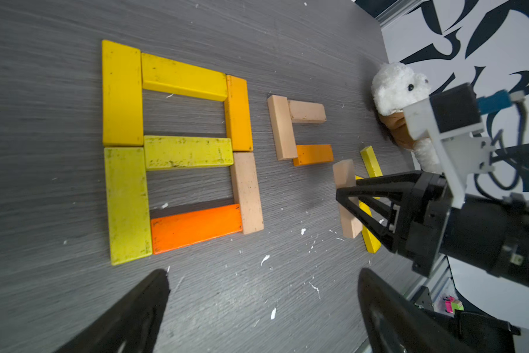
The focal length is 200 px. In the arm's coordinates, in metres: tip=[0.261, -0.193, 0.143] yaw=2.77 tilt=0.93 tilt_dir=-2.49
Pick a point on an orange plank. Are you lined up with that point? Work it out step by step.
Orange plank: pixel (179, 231)
Where the gripper would land, going straight down: (184, 256)
Error right in the image ≈ -0.011 m
Error up in the image ≈ 0.023 m
Image right, in the arm's axes = (cos(yaw), sin(yaw)) = (cos(2.77), sin(2.77)) = (-0.932, 0.363)
Image up, in the arm's axes = (-sin(yaw), cos(yaw)) = (-0.363, -0.932)
Move = error right × image right + error up × image up = -0.011 × (-0.932, 0.363) + 0.023 × (-0.363, -0.932) = (0.002, -0.025) m
Goal = tip + move = (0.261, -0.193) + (0.002, -0.025) = (0.263, -0.218) m
Length of the move = √(0.002² + (-0.025)²) = 0.025 m
Lined up (within 0.02 m)? 0.025 ≥ 0.02, so no
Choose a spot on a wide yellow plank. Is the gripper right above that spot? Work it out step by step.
Wide yellow plank: pixel (124, 159)
Where the gripper would land, going straight down: (184, 256)
Error right in the image ≈ -0.062 m
Error up in the image ≈ 0.078 m
Image right, in the arm's axes = (cos(yaw), sin(yaw)) = (cos(2.77), sin(2.77)) = (-0.932, 0.363)
Image up, in the arm's axes = (-sin(yaw), cos(yaw)) = (-0.363, -0.932)
Move = error right × image right + error up × image up = -0.062 × (-0.932, 0.363) + 0.078 × (-0.363, -0.932) = (0.029, -0.095) m
Goal = tip + move = (0.261, -0.193) + (0.029, -0.095) = (0.290, -0.288) m
Length of the move = √(0.029² + (-0.095)²) = 0.099 m
Lined up (within 0.02 m)? 0.099 ≥ 0.02, so no
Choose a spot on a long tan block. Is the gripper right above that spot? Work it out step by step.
Long tan block: pixel (279, 109)
Where the gripper would land, going straight down: (184, 256)
Error right in the image ≈ 0.112 m
Error up in the image ≈ 0.182 m
Image right, in the arm's axes = (cos(yaw), sin(yaw)) = (cos(2.77), sin(2.77)) = (-0.932, 0.363)
Image up, in the arm's axes = (-sin(yaw), cos(yaw)) = (-0.363, -0.932)
Move = error right × image right + error up × image up = 0.112 × (-0.932, 0.363) + 0.182 × (-0.363, -0.932) = (-0.170, -0.129) m
Goal = tip + move = (0.261, -0.193) + (-0.170, -0.129) = (0.091, -0.322) m
Length of the move = √((-0.170)² + (-0.129)²) = 0.213 m
Lined up (within 0.02 m)? 0.213 ≥ 0.02, so no
